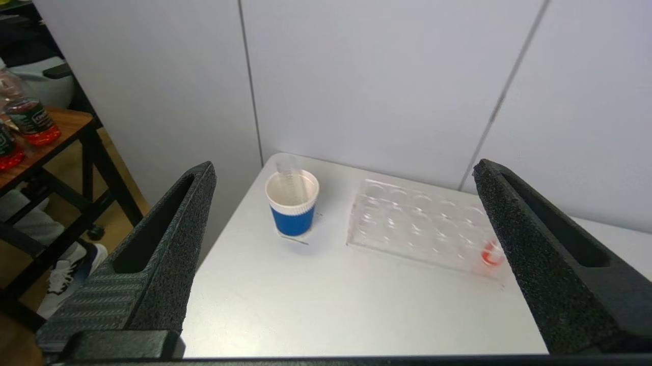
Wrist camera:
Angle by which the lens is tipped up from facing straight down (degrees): 46
